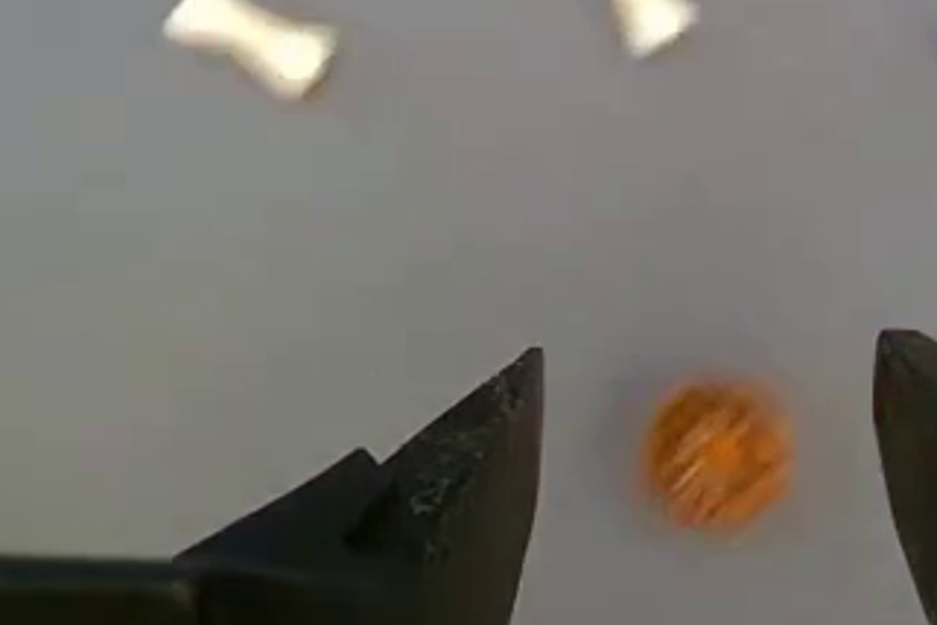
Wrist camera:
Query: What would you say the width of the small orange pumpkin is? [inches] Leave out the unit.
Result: 1.0
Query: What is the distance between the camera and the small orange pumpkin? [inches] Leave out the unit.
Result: 5.9
